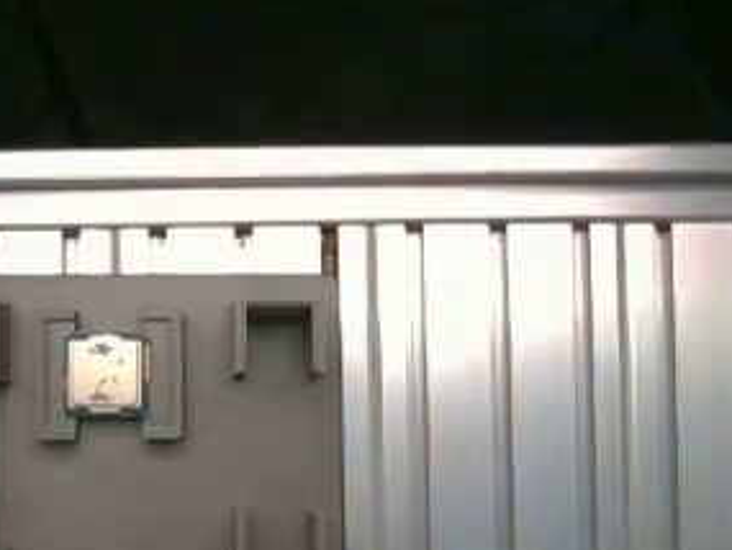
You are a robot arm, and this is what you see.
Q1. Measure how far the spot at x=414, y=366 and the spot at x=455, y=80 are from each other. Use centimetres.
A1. 95.1

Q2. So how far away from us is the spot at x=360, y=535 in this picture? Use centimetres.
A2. 46.0

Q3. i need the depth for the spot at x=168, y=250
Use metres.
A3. 0.469

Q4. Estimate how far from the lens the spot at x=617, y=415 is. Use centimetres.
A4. 48.2

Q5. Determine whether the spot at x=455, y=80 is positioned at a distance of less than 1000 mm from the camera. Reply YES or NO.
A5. NO

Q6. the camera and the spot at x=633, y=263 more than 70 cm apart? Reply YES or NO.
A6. NO

